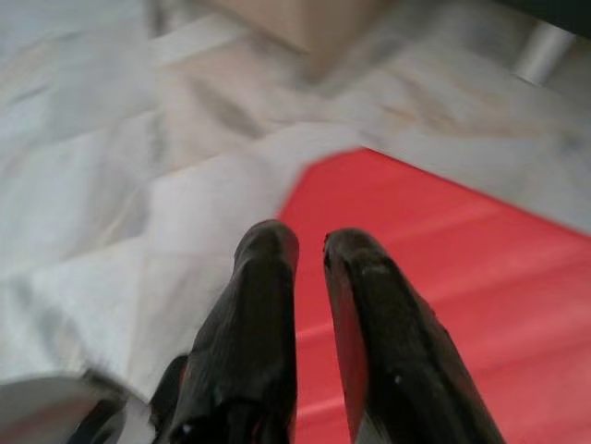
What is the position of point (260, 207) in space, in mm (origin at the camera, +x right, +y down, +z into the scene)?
(-69, -20, 774)

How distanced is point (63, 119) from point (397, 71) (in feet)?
2.722

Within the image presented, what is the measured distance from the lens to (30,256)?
32.83 inches

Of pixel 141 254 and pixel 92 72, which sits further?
pixel 92 72

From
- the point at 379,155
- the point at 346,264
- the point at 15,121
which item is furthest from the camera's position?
the point at 15,121

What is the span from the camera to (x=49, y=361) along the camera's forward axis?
0.740m

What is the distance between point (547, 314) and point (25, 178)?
1.072 m

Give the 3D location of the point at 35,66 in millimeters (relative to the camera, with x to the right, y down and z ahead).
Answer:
(-711, -416, 1020)

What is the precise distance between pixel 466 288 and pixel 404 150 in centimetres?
57.0

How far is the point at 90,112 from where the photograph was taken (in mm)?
930

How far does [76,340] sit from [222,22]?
0.812 metres

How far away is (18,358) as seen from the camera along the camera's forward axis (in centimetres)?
75.7

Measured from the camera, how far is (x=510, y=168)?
74.8 cm

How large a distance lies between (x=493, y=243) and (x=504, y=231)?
1.2 centimetres

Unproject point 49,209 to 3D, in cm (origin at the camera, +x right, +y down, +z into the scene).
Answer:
(-57.2, -1.8, 86.5)

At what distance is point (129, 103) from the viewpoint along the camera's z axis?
916mm

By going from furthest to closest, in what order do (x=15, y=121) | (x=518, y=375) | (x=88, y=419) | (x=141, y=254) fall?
(x=15, y=121) → (x=141, y=254) → (x=88, y=419) → (x=518, y=375)

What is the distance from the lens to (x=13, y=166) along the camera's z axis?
36.43 inches

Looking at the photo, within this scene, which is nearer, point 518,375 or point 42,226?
point 518,375

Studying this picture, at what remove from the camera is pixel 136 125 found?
2.922ft

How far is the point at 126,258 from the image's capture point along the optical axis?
78.0 centimetres

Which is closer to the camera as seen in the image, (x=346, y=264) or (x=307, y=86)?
(x=346, y=264)

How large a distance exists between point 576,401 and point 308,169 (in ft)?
0.747
